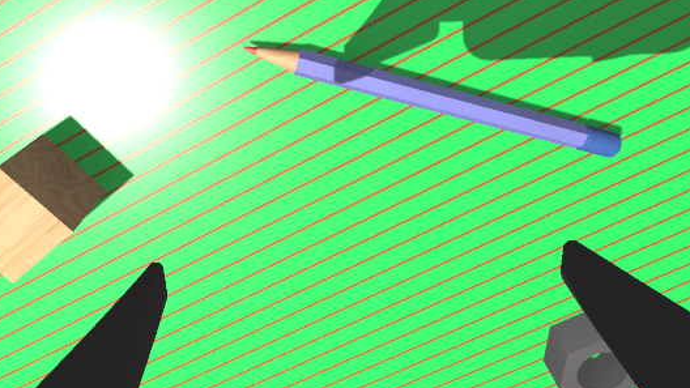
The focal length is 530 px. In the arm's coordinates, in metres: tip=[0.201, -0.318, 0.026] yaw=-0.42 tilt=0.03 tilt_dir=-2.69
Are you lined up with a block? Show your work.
Block: pixel (24, 208)
Going straight down, the gripper lands at: (338, 119)
Gap right in the image: about -0.105 m
Gap up in the image: about -0.015 m
Image right, in the arm's axes = (cos(yaw), sin(yaw)) = (cos(-0.42), sin(-0.42)) = (0.913, -0.408)
Image up, in the arm's axes = (-sin(yaw), cos(yaw)) = (0.408, 0.913)
Move = gap right * image right + gap up * image up = -0.105 * (0.913, -0.408) + (-0.015) * (0.408, 0.913) = (-0.102, 0.029) m
New position = tip + move = (0.201, -0.318) + (-0.102, 0.029) = (0.099, -0.289) m
Distance to move = sqrt((-0.102)^2 + 0.029^2) = 0.106 m
Lined up (within 0.02 m)? 0.106 >= 0.02, so no
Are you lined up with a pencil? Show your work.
Pencil: pixel (442, 99)
Going straight down, the gripper lands at: (338, 119)
Gap right in the image: about 0.035 m
Gap up in the image: about 0.009 m
Image right, in the arm's axes = (cos(yaw), sin(yaw)) = (cos(-0.42), sin(-0.42)) = (0.913, -0.408)
Image up, in the arm's axes = (-sin(yaw), cos(yaw)) = (0.408, 0.913)
Move = gap right * image right + gap up * image up = 0.035 * (0.913, -0.408) + 0.009 * (0.408, 0.913) = (0.036, -0.006) m
New position = tip + move = (0.201, -0.318) + (0.036, -0.006) = (0.237, -0.324) m
Distance to move = sqrt(0.036^2 + (-0.006)^2) = 0.036 m
Lined up (within 0.02 m)? 0.036 >= 0.02, so no
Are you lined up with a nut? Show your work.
Nut: pixel (593, 372)
Going straight down, the gripper lands at: (338, 119)
Gap right in the image: about 0.108 m
Gap up in the image: about -0.118 m
Image right, in the arm's axes = (cos(yaw), sin(yaw)) = (cos(-0.42), sin(-0.42)) = (0.913, -0.408)
Image up, in the arm's axes = (-sin(yaw), cos(yaw)) = (0.408, 0.913)
Move = gap right * image right + gap up * image up = 0.108 * (0.913, -0.408) + (-0.118) * (0.408, 0.913) = (0.050, -0.152) m
New position = tip + move = (0.201, -0.318) + (0.050, -0.152) = (0.251, -0.470) m
Distance to move = sqrt(0.050^2 + (-0.152)^2) = 0.160 m
Lined up (within 0.02 m)? 0.160 >= 0.02, so no
